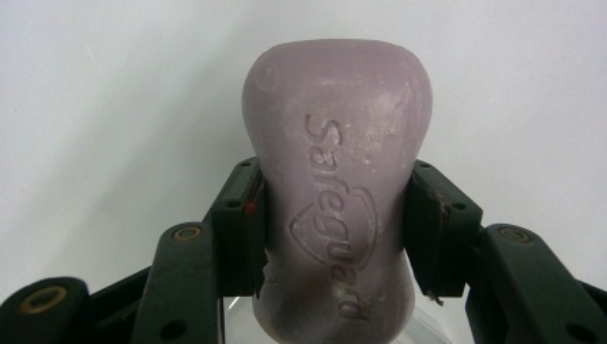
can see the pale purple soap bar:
1
